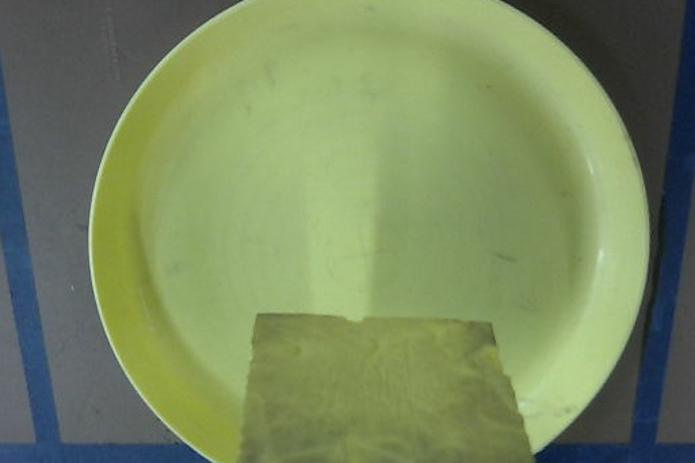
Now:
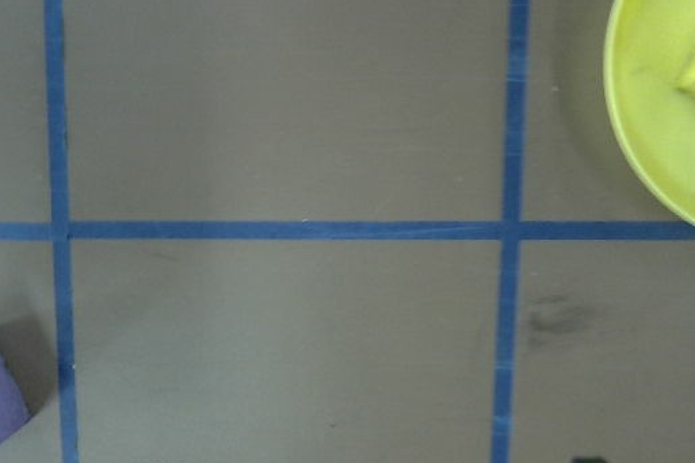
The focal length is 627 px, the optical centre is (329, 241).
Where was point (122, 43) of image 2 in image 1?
out of view
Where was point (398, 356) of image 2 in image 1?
out of view
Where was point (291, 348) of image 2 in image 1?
out of view
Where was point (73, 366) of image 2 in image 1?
out of view
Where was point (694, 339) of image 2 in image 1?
out of view
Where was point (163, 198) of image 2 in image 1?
out of view
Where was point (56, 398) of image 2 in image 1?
out of view
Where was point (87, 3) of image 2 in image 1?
out of view
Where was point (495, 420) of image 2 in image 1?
out of view
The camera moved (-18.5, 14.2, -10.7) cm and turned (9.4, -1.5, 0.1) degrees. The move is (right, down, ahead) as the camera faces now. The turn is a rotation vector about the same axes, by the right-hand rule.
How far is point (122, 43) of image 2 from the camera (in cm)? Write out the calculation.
Match in image 1: out of view, so can't triangulate
Depth: about 34.6 cm
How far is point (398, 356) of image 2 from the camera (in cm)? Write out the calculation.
Match in image 1: out of view, so can't triangulate
Depth: about 36.3 cm
